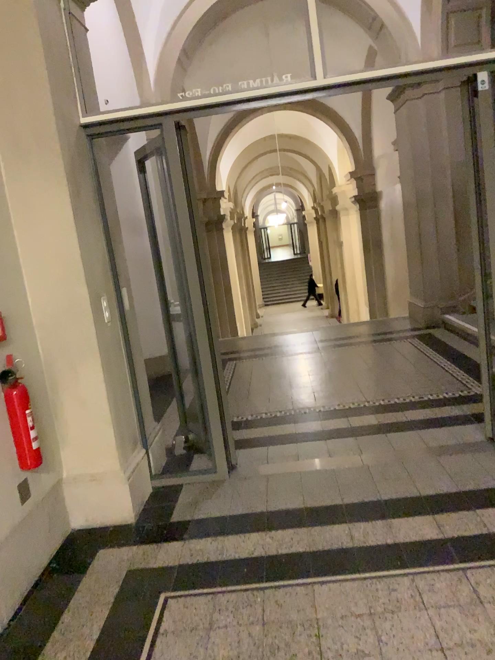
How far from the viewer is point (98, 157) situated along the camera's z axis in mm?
3131

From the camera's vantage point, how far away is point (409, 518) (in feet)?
8.66

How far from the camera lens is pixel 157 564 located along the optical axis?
255cm

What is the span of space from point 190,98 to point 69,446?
201 cm

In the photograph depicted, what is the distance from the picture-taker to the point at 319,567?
2.36m

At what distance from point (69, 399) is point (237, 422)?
1.73 meters

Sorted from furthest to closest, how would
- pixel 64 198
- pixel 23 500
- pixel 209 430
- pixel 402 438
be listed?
pixel 402 438 > pixel 209 430 > pixel 64 198 > pixel 23 500

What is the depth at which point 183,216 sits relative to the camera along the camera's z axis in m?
3.14

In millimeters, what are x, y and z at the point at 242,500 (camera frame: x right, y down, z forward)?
(-22, 989, 3055)

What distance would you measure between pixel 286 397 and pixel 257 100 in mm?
2696

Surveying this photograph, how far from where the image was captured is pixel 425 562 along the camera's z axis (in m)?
2.29

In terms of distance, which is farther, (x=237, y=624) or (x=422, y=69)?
(x=422, y=69)

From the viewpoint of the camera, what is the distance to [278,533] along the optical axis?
2658 millimetres

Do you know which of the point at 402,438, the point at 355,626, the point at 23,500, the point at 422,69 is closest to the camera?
the point at 355,626

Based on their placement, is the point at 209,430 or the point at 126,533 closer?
the point at 126,533

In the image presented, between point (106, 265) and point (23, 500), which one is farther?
point (106, 265)

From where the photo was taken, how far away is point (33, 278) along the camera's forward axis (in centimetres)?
281

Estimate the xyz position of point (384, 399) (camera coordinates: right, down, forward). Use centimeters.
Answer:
(113, 63, 451)

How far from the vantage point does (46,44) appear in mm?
2654

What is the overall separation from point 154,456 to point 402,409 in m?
1.94

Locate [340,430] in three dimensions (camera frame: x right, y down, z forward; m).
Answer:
(0.68, 0.78, 3.95)

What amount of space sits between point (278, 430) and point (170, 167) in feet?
6.74

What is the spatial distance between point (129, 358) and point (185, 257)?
69 cm
